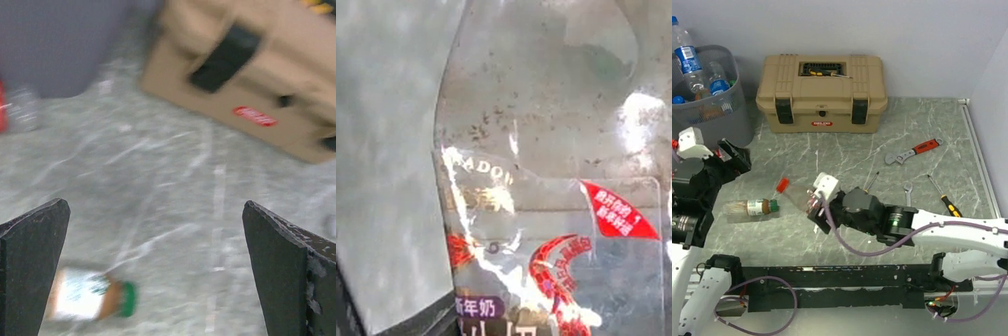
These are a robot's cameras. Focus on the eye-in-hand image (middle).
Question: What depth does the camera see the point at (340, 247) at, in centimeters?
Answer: 35.9 cm

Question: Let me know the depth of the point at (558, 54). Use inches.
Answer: 4.0 in

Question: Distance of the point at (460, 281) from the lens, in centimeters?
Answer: 10.7 cm

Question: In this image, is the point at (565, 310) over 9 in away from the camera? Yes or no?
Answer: no

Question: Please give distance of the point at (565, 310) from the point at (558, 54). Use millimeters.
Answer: 42 mm

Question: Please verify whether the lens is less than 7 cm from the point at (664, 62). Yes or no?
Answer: no

